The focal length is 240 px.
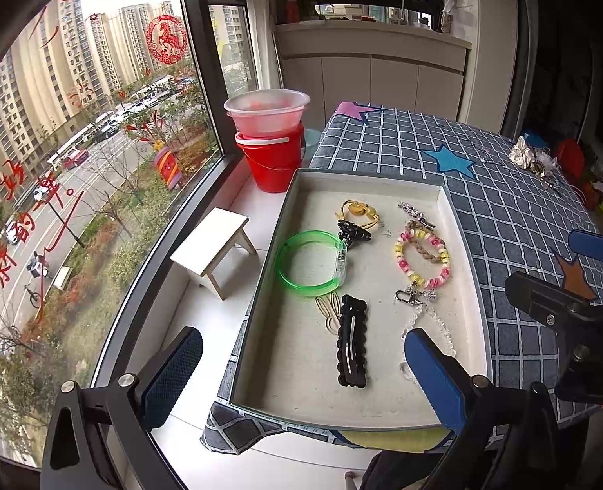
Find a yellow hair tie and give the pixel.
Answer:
(357, 211)

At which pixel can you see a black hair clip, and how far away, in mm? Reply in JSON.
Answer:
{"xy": [352, 341], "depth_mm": 188}

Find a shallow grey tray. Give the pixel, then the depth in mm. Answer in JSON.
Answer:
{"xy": [470, 289], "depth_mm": 195}

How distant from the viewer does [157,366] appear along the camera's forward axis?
66 millimetres

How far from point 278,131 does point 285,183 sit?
290 millimetres

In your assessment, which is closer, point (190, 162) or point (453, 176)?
point (453, 176)

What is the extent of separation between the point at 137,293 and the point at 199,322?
0.265m

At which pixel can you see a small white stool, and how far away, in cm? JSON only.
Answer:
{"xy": [213, 250], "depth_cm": 78.7}

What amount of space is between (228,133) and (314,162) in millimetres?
956

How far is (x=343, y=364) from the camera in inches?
6.65

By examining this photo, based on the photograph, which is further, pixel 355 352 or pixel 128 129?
pixel 128 129

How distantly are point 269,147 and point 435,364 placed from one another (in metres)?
1.074

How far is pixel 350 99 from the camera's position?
1295 millimetres

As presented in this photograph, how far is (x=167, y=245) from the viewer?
82.6 centimetres

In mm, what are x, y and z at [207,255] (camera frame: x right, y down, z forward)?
(-319, 34, 773)

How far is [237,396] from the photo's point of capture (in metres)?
0.152

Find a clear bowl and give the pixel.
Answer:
(268, 119)

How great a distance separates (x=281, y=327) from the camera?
0.697 ft

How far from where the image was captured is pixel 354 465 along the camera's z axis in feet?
1.558

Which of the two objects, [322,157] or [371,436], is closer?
[371,436]

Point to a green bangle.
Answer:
(311,263)

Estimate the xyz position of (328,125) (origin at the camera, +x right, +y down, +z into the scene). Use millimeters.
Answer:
(63, -282, 517)

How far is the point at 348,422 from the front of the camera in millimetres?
152
